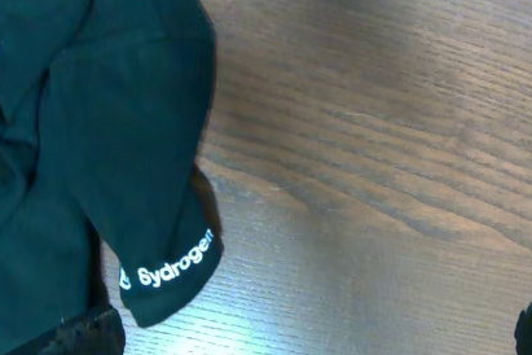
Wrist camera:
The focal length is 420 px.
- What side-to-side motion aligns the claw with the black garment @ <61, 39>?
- Left: 152 millimetres.
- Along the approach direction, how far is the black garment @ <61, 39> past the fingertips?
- 183 millimetres.
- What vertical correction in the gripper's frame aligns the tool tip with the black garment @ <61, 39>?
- Up: 37 millimetres.
